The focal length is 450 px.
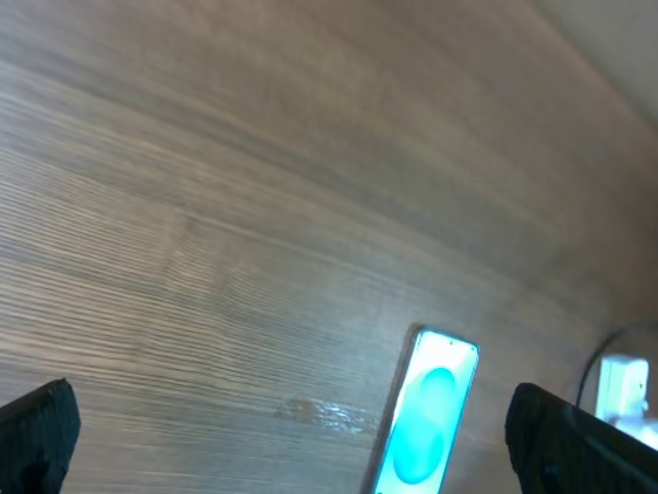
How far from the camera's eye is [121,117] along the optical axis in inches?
9.20

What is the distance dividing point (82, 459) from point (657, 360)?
0.62 m

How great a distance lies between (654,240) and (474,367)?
321 millimetres

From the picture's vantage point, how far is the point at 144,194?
24.2 cm

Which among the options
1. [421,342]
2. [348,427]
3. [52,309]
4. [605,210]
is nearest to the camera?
[52,309]

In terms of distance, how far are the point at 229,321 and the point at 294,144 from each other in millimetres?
120

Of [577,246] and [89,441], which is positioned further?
[577,246]

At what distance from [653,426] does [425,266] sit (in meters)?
0.33

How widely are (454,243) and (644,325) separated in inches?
12.88

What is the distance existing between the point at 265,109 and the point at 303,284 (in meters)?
0.12

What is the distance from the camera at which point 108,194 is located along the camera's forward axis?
0.23m

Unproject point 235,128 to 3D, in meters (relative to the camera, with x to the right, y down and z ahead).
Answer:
(-0.057, -0.072, 0.268)

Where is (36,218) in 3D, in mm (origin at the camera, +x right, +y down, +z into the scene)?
(-149, -14, 215)

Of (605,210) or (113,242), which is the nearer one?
(113,242)

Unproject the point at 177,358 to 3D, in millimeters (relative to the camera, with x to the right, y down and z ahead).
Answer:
(-89, 66, 256)

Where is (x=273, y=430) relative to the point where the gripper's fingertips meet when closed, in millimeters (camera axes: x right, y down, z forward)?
(-30, 87, 196)

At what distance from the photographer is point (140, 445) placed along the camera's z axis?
0.25m

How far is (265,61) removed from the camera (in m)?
0.28

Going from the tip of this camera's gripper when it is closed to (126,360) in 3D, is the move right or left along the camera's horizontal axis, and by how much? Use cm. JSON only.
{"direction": "left", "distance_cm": 10.6}

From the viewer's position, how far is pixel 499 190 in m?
0.39

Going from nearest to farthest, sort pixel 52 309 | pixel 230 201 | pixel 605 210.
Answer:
pixel 52 309 → pixel 230 201 → pixel 605 210

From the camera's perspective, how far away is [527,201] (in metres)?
0.41

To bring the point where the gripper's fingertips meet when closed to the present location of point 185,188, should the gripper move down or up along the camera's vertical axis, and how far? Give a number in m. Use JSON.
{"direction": "up", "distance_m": 0.068}

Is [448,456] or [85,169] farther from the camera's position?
[448,456]

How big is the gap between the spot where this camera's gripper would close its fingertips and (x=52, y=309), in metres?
0.19

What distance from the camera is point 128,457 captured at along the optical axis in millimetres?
244

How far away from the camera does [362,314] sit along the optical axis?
0.32 meters
